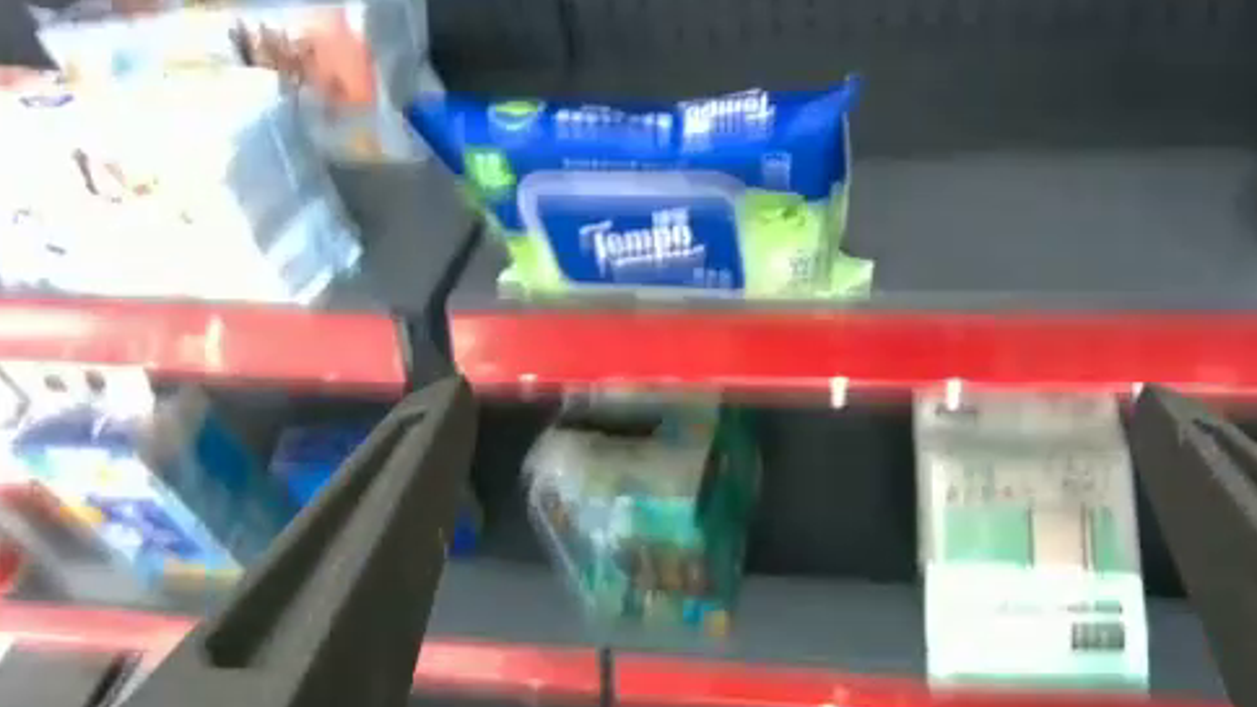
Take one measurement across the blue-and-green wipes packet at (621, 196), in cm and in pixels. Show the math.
Actual size ≈ 18.2 cm
Edge pixels: (470, 203), (848, 187)
Size in pixels = sqrt((848 - 470)^2 + (203 - 187)^2) = 378 px
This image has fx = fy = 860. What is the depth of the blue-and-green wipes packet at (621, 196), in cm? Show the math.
Distance from the camera = focal length * actual size / size in pixels = 860 * 18.2 / 378 = 41.4 cm
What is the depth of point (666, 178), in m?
0.37
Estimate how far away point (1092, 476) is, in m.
0.71
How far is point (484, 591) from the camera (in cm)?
79.7
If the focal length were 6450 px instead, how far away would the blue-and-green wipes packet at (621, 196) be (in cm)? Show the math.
Distance from the camera = focal length * actual size / size in pixels = 6450 * 18.2 / 378 = 310.6 cm
